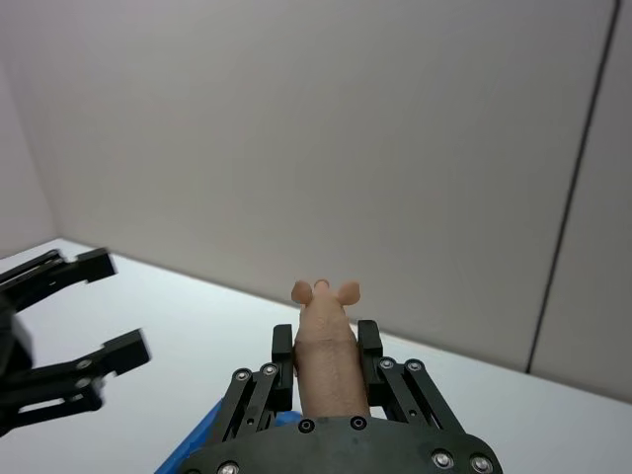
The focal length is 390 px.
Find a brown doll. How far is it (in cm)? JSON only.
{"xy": [332, 390], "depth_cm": 13.8}
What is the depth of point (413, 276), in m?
0.51
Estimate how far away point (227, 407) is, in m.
0.12
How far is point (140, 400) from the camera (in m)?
0.46
